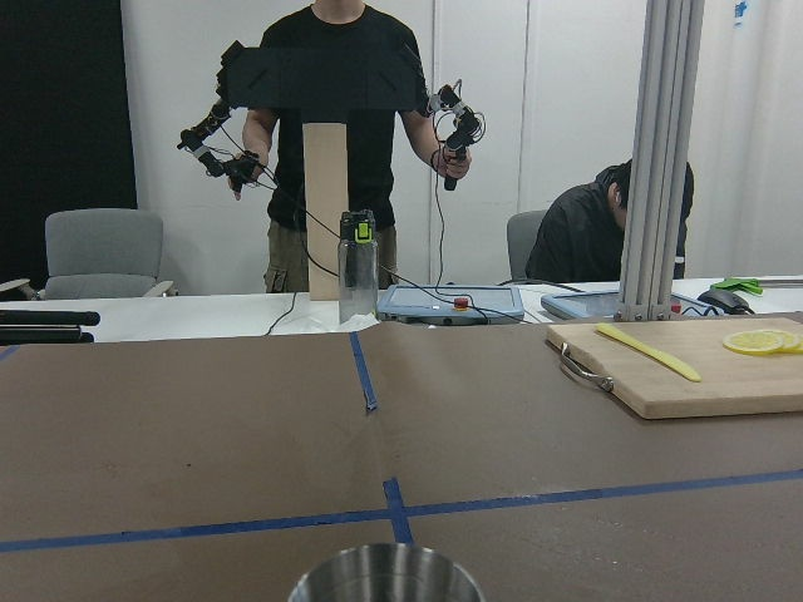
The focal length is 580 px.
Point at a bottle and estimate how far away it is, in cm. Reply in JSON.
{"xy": [358, 243], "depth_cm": 97.2}
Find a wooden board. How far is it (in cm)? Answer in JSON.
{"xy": [740, 383], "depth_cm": 54.4}
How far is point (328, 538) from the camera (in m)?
0.349
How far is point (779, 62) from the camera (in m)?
2.439
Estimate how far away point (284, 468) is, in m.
0.427
